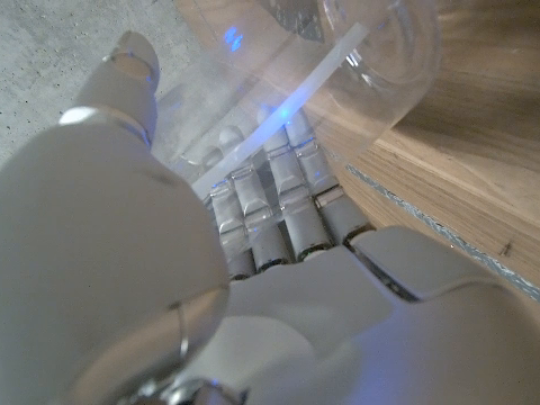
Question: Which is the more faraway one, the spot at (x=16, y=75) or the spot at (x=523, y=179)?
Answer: The spot at (x=16, y=75)

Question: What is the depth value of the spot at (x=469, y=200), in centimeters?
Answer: Around 18.2 cm

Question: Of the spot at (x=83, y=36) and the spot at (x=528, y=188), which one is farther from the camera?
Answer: The spot at (x=83, y=36)

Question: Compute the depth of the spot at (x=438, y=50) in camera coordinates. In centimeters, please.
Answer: Around 12.9 cm

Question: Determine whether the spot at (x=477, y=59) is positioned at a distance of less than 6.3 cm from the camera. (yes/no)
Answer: No

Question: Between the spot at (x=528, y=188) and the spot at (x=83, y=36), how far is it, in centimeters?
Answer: Around 80.4 cm

